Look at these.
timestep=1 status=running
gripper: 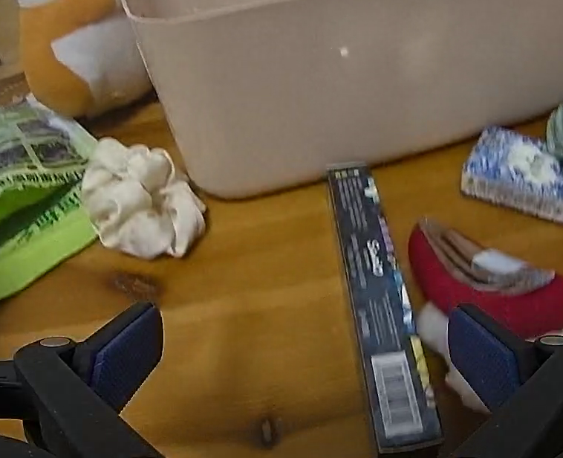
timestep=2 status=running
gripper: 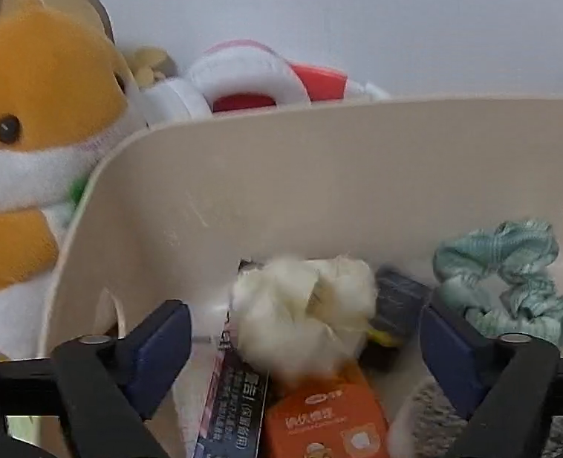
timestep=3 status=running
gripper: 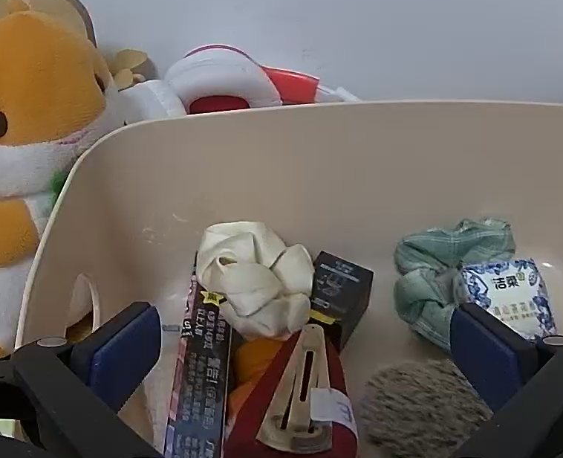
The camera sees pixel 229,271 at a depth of 23 centimetres.
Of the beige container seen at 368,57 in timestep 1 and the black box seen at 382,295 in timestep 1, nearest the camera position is the black box.
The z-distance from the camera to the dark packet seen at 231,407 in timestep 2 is 22 centimetres.
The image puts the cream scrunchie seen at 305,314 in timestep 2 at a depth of 23 centimetres.
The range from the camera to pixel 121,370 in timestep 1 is 12 centimetres.
